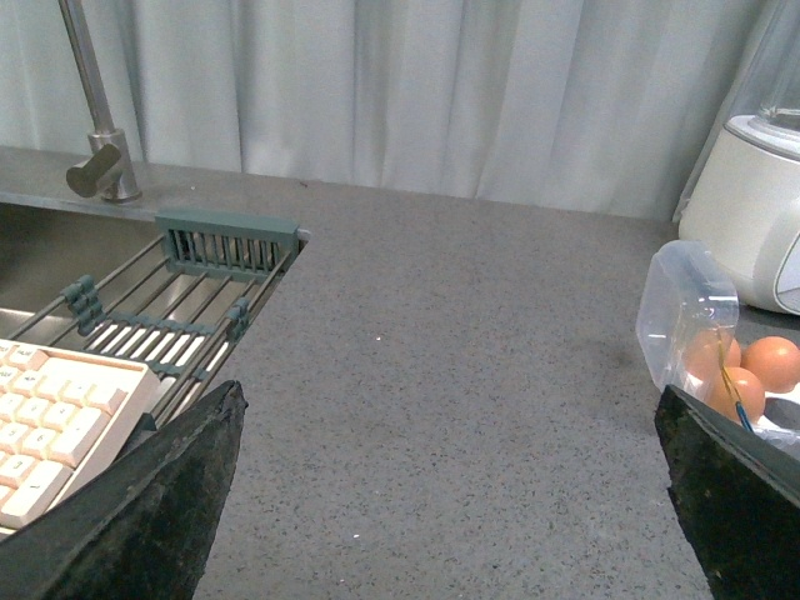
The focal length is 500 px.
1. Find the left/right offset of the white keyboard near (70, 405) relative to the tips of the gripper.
Probably 22.1 centimeters to the left.
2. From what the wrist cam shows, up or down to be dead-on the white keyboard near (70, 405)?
That's a move down.
